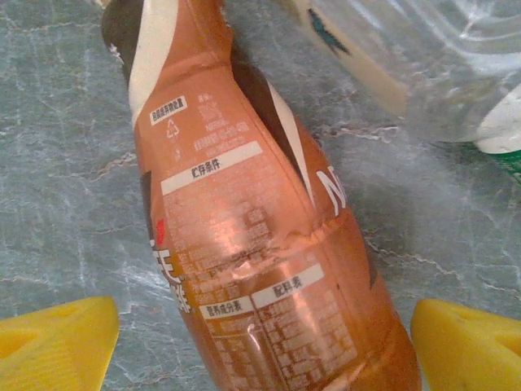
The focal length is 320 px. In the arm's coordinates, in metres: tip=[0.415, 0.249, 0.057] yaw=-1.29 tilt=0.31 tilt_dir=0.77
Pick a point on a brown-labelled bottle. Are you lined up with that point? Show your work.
Brown-labelled bottle: pixel (245, 244)
Where the gripper would land: (265, 312)
Offset right in the picture ~ -0.001 m
Offset up in the picture ~ 0.028 m
Picture right, in the arm's axes = (cos(yaw), sin(yaw)) = (cos(-1.29), sin(-1.29)) = (0.277, -0.961)
Picture up, in the arm's axes = (-sin(yaw), cos(yaw)) = (0.961, 0.277)
Move = offset right * picture right + offset up * picture up = -0.001 * (0.277, -0.961) + 0.028 * (0.961, 0.277) = (0.027, 0.009) m
Goal = tip + move = (0.415, 0.249) + (0.027, 0.009) = (0.442, 0.258) m
Distance to move = sqrt(0.027**2 + 0.009**2) = 0.028 m
Lined up (within 0.02 m)? 0.028 >= 0.02, so no
